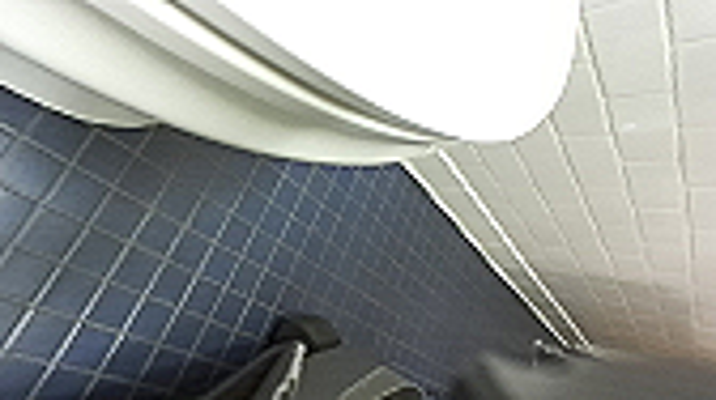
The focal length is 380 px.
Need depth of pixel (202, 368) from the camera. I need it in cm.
54.1

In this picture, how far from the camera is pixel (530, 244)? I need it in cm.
101.9

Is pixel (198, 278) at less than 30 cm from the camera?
Nope

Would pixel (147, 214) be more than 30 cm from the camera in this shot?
Yep

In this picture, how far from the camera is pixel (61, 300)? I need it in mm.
435

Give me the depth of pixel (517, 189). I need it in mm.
803

